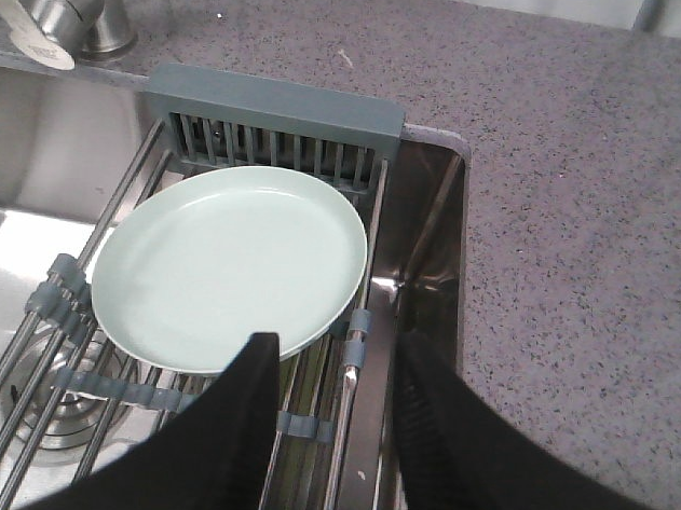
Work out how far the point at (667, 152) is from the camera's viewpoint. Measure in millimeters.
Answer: roughly 399 millimeters
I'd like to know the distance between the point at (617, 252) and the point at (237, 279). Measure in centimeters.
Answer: roughly 25.0 centimeters
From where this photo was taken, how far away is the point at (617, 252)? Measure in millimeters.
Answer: roughly 342 millimeters
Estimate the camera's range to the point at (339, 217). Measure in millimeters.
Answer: roughly 391 millimeters
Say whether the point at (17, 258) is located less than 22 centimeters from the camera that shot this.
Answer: no
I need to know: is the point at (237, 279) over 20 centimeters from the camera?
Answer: yes
